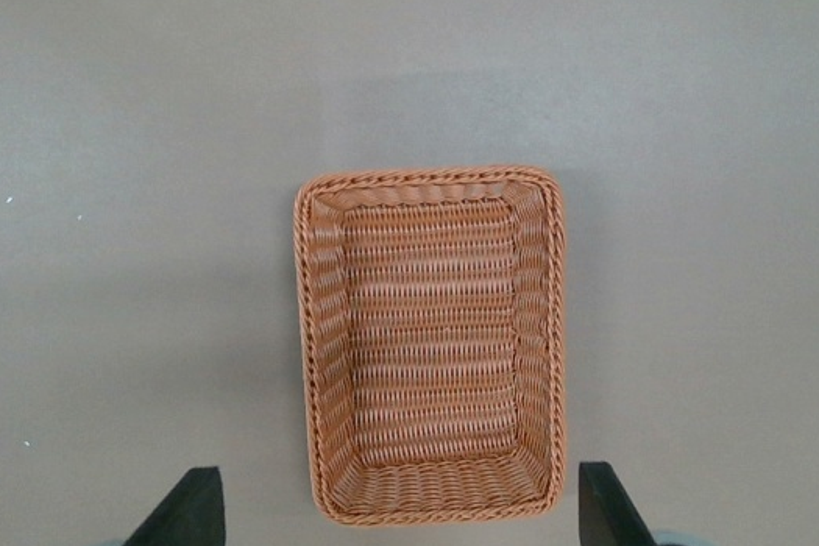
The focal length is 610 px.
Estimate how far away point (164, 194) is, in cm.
59.4
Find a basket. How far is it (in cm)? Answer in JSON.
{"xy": [429, 269], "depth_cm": 60.5}
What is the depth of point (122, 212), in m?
0.596
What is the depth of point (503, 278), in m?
0.608
